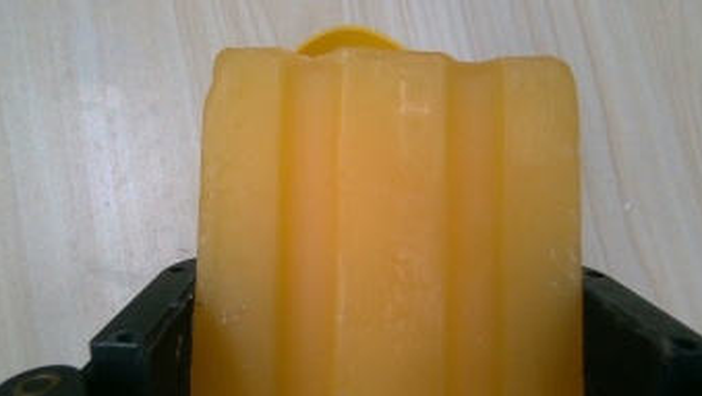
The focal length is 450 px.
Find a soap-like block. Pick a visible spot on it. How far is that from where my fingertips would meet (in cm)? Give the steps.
Where the fingertips would meet: at (368, 274), depth ≈ 11.2 cm
Soap-like block: at (386, 336), depth ≈ 7.4 cm
Forward = object depth - fingertip depth = 7.4 - 11.2 = -3.8 cm
Right of the fingertips ≈ 0.0 cm
Down from the fingertips ≈ 0.8 cm
Total distance = sqrt(forward^2 + right^2 + down^2) = sqrt((-3.8)^2 + 0.0^2 + 0.8^2) = 3.9 cm
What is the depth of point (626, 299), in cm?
7.5
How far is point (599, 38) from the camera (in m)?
0.21
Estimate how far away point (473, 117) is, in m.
0.08
